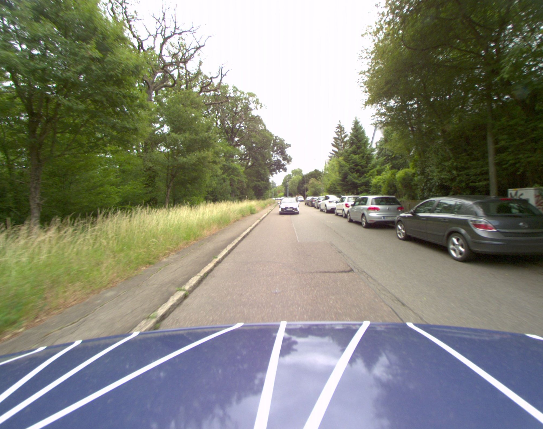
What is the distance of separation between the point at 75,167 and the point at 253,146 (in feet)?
120

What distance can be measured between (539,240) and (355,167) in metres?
22.0

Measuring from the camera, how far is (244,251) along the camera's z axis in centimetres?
777

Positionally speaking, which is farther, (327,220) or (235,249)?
(327,220)

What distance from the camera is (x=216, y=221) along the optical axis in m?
12.2

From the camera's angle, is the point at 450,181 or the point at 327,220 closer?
the point at 450,181

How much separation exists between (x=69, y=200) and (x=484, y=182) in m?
14.9

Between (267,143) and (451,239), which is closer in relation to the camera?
(451,239)

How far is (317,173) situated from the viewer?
76.5 m

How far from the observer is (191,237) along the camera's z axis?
28.0ft

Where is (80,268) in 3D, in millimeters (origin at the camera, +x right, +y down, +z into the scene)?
(-3550, 997, 4870)

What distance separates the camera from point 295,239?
9.27 meters

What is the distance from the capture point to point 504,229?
14.8 ft

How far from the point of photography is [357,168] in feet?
83.1

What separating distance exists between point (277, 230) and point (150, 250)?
6.61 m

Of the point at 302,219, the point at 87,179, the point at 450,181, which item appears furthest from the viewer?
the point at 302,219

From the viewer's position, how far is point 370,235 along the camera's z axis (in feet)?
30.9

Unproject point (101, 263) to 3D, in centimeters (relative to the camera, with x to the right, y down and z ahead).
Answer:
(-354, 102, 545)

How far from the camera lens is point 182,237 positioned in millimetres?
8022

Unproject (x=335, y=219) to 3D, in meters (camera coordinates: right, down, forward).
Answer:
(4.33, 0.30, 16.25)

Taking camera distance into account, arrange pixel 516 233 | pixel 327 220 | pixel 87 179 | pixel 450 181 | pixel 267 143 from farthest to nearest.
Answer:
pixel 267 143
pixel 327 220
pixel 87 179
pixel 450 181
pixel 516 233

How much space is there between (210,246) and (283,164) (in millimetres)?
57393

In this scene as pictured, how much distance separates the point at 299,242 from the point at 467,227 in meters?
4.93
